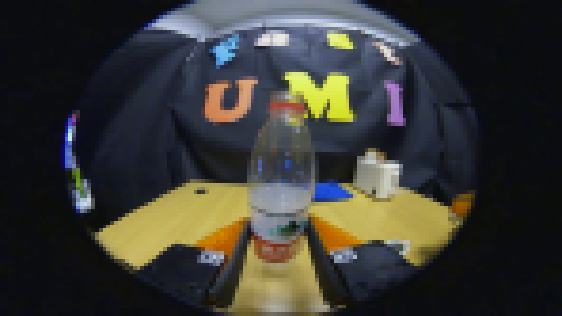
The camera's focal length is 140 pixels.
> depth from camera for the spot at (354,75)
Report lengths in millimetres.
530 millimetres
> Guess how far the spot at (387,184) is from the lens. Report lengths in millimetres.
369 millimetres
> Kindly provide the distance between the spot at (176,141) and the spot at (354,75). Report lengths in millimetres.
1030 millimetres
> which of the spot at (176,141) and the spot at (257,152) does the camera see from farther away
The spot at (176,141)
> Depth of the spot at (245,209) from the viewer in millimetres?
377 millimetres
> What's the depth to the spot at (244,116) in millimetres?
582 millimetres
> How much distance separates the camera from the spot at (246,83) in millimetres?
572 millimetres
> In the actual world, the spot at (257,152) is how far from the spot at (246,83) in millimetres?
651 millimetres
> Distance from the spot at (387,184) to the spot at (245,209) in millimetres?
470 millimetres
